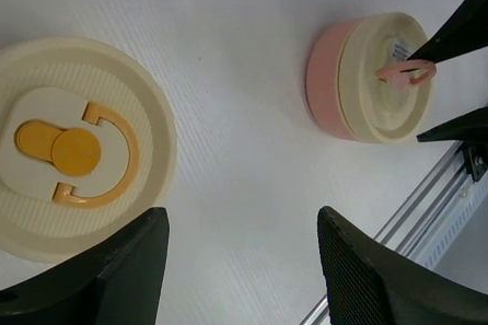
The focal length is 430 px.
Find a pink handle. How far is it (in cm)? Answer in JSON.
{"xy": [395, 74], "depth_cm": 36.6}
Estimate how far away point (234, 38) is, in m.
0.341
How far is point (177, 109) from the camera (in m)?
0.318
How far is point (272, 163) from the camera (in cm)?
38.4
